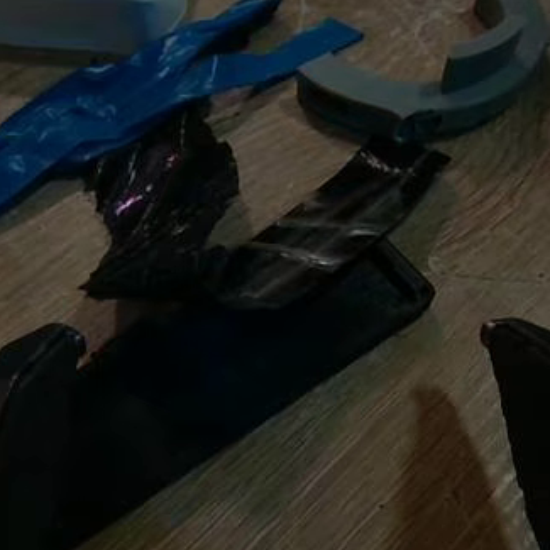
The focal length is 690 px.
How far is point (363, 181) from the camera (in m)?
0.15
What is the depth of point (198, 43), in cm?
17.1
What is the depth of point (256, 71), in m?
0.17
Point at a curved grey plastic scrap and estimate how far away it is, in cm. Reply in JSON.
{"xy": [489, 66], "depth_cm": 15.4}
